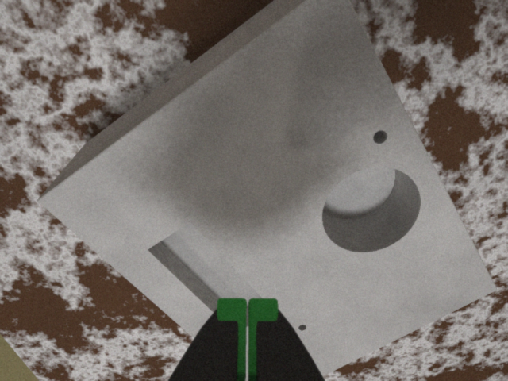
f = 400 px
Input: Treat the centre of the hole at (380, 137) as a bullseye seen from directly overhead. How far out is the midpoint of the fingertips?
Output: 7 cm
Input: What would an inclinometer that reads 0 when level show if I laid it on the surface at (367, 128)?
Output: 0°
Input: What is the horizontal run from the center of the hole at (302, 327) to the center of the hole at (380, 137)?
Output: 12 cm
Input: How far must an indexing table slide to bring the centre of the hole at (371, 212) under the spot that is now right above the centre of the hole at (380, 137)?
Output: 4 cm
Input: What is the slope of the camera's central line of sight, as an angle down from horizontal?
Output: 62°
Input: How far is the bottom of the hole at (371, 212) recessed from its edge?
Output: 3 cm
